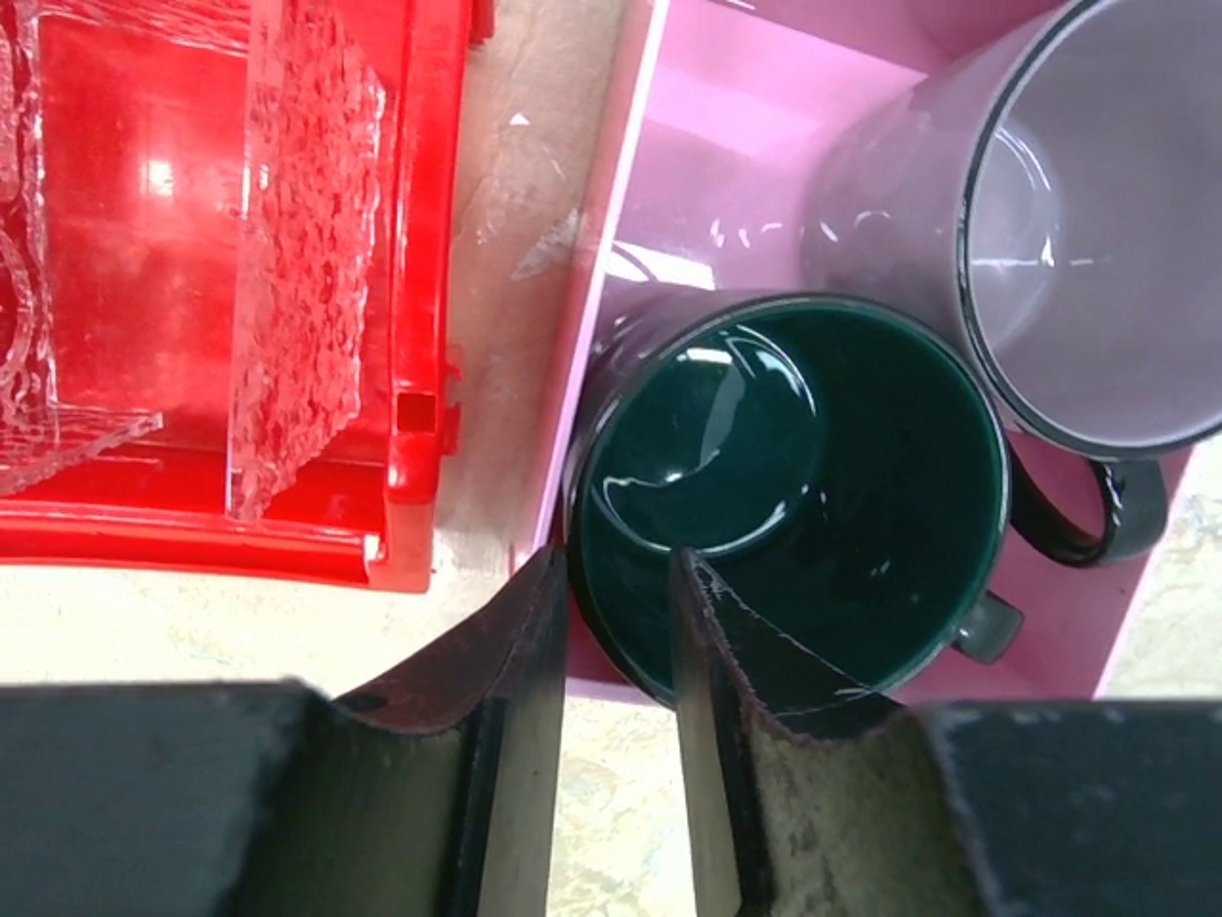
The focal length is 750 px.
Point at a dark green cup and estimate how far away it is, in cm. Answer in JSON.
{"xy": [808, 440], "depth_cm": 20.1}
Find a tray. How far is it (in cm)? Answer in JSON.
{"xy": [749, 86], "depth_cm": 20.4}
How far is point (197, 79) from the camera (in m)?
0.18
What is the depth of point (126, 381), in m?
0.20
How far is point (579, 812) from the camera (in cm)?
25.5
